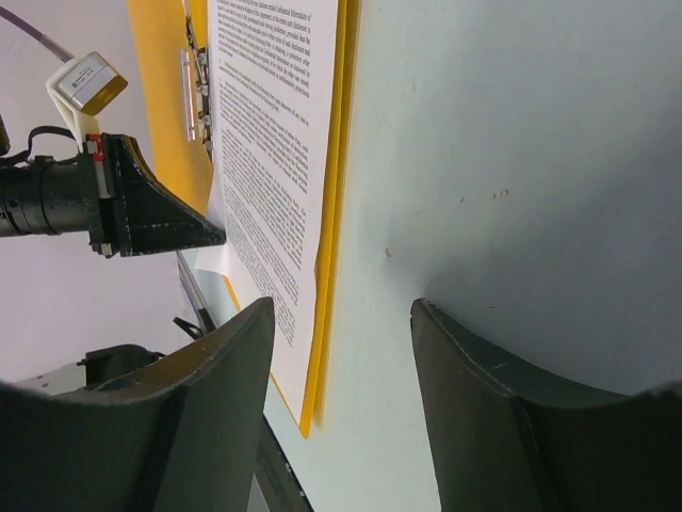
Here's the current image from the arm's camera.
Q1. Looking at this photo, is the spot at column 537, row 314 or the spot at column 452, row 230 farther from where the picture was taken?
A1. The spot at column 452, row 230

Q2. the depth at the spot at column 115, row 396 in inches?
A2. Approximately 2.5 inches

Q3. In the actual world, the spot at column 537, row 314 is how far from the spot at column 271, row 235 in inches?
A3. Approximately 7.7 inches

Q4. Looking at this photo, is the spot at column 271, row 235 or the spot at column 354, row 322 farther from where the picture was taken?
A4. The spot at column 271, row 235

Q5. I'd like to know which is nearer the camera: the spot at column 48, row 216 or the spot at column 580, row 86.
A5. The spot at column 580, row 86

